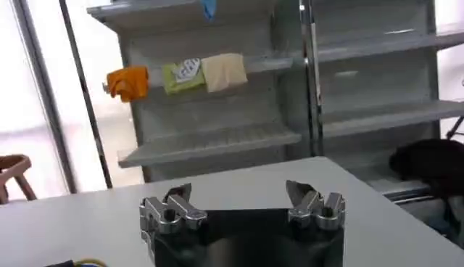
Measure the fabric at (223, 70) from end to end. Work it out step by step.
Actual span ≈ 18.7 cm
Edge pixels: (204, 76), (243, 66)
Apparent span = √((243 - 204)² + (76 - 66)²) = 40 px
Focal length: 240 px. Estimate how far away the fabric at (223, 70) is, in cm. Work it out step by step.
Distance = focal length · actual span / apparent span = 240 · 18.7 / 40 = 112.2 cm
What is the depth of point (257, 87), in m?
1.500
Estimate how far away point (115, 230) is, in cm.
43.2
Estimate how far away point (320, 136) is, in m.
1.076
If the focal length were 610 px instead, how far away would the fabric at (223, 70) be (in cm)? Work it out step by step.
Distance = focal length · actual span / apparent span = 610 · 18.7 / 40 = 285.2 cm
